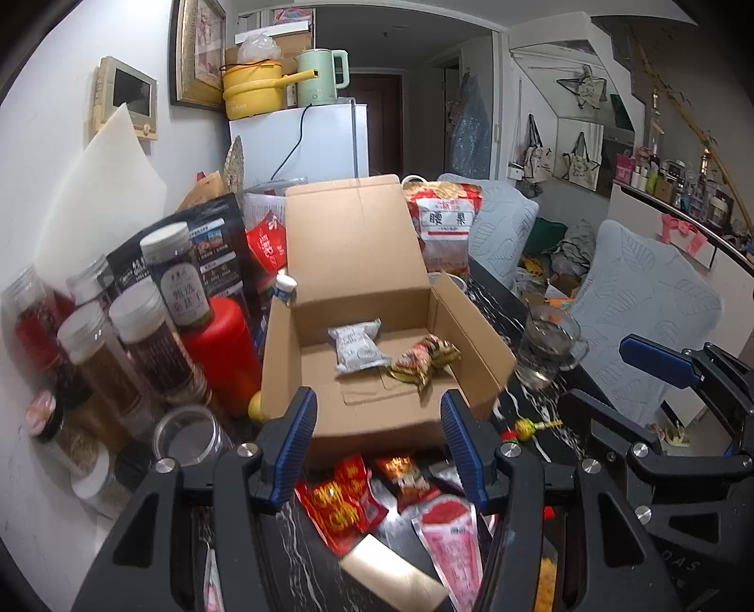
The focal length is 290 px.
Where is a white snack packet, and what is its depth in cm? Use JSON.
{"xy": [357, 351], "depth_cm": 42.1}
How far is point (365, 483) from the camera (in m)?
0.259
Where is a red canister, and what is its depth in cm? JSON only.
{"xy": [224, 351], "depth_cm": 30.8}
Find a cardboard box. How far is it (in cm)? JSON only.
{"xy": [354, 258], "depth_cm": 47.4}
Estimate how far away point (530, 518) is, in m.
0.048
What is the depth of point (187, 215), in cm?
32.0
